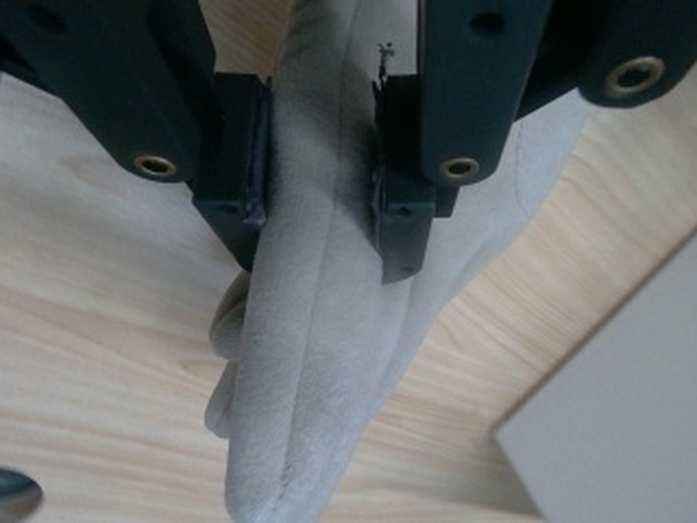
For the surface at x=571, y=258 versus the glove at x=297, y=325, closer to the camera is the glove at x=297, y=325.
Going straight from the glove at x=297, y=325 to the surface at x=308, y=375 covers 9 millimeters.
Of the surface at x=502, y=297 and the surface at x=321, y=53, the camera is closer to the surface at x=321, y=53.
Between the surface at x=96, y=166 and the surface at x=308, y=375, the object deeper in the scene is the surface at x=96, y=166.
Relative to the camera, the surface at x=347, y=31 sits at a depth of 89 millimeters.
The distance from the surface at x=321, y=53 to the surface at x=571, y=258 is 190 millimeters.
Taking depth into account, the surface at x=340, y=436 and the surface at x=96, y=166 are 119 millimeters apart.
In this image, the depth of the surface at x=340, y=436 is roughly 89 millimeters.
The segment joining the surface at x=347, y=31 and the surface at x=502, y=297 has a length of 176 millimeters.
